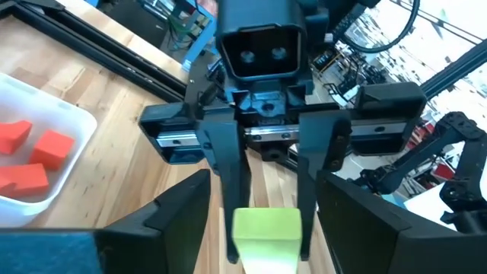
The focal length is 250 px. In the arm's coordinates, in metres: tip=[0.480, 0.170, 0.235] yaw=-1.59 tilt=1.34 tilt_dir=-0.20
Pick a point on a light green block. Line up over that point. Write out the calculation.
Light green block: pixel (266, 236)
Spot straight below the gripper: (227, 215)
Gap right in the image ≈ 0.019 m
Gap up in the image ≈ -0.008 m
Image right, in the arm's axes = (cos(yaw), sin(yaw)) = (cos(-1.59), sin(-1.59)) = (-0.019, -1.000)
Image up, in the arm's axes = (-sin(yaw), cos(yaw)) = (1.000, -0.019)
Move = gap right · image right + gap up · image up = 0.019 · (-0.019, -1.000) + (-0.008) · (1.000, -0.019) = (-0.008, -0.019) m
Target = tip + move = (0.480, 0.170) + (-0.008, -0.019) = (0.472, 0.151) m
Length of the move = √((-0.008)² + (-0.019)²) = 0.021 m
Lined up before the move (within 0.02 m)? 0.021 ≥ 0.02, so no
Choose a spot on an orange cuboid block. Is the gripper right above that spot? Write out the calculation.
Orange cuboid block: pixel (53, 145)
Spot straight below the gripper: (227, 215)
Gap right in the image ≈ -0.125 m
Gap up in the image ≈ 0.141 m
Image right, in the arm's axes = (cos(yaw), sin(yaw)) = (cos(-1.59), sin(-1.59)) = (-0.019, -1.000)
Image up, in the arm's axes = (-sin(yaw), cos(yaw)) = (1.000, -0.019)
Move = gap right · image right + gap up · image up = -0.125 · (-0.019, -1.000) + 0.141 · (1.000, -0.019) = (0.143, 0.122) m
Target = tip + move = (0.480, 0.170) + (0.143, 0.122) = (0.623, 0.292) m
Length of the move = √(0.143² + 0.122²) = 0.188 m
Lined up (within 0.02 m)? 0.188 ≥ 0.02, so no
